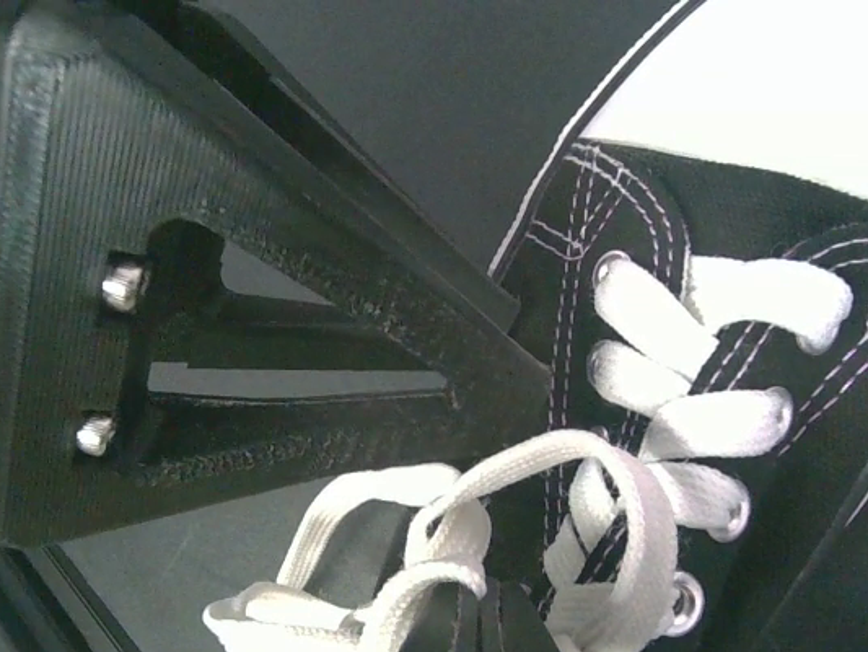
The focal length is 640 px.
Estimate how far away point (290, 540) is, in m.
0.184
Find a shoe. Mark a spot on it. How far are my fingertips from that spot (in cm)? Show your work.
Where the fingertips would meet: pixel (479, 615), depth ≈ 9.6 cm
Shoe: pixel (740, 264), depth ≈ 10.4 cm
Forward = object depth − fingertip depth = 10.4 − 9.6 = 0.8 cm
Right of the fingertips ≈ 4.3 cm
Down from the fingertips ≈ -5.4 cm
Straight-line distance = √(forward² + right² + down²) = √(0.8² + 4.3² + (-5.4)²) = 6.9 cm
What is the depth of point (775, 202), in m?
0.104
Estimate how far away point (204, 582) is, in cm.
19.5
